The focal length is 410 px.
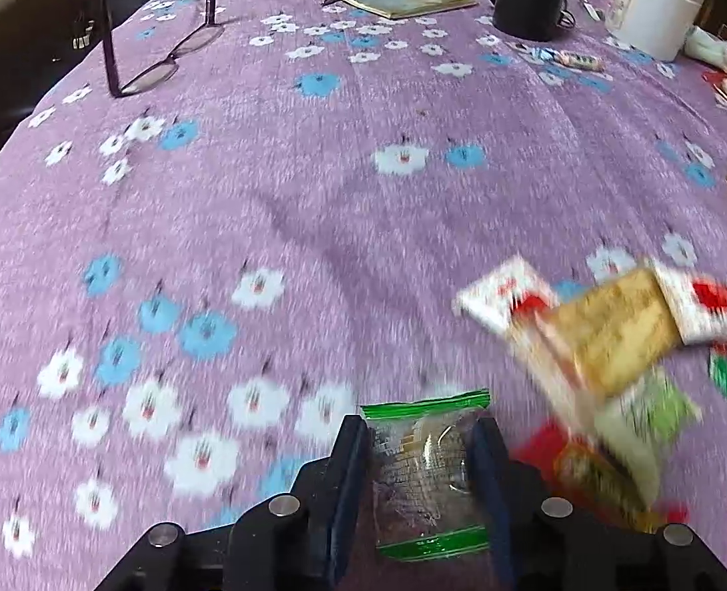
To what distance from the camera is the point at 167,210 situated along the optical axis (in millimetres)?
178

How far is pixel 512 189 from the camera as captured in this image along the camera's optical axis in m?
0.18

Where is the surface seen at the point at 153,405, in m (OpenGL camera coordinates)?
(-0.077, -0.038, -0.131)

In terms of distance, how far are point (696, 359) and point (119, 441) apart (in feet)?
0.77

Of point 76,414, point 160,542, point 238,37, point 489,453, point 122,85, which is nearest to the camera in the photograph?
point 160,542

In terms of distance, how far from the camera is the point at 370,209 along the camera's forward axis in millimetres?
175

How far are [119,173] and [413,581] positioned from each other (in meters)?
0.24

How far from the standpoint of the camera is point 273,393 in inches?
5.27

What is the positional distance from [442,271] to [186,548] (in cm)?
12.8

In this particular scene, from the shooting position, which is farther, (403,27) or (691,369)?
(403,27)

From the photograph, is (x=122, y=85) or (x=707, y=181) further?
(x=122, y=85)

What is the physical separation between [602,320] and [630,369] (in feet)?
0.07

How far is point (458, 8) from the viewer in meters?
0.31

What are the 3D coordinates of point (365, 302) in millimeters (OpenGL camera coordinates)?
(1, -3, -150)

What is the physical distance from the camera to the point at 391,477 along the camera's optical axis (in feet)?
0.36

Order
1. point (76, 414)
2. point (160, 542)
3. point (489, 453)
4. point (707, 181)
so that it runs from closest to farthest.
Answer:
point (160, 542) → point (489, 453) → point (76, 414) → point (707, 181)

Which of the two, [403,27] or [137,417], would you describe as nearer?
[137,417]

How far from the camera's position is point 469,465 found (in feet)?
0.35

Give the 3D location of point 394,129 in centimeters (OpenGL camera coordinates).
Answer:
(1.4, 8.8, -20.3)

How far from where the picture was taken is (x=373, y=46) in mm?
260

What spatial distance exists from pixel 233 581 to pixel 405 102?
23.1 cm

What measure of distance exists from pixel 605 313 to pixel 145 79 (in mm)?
337

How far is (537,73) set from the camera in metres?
0.24
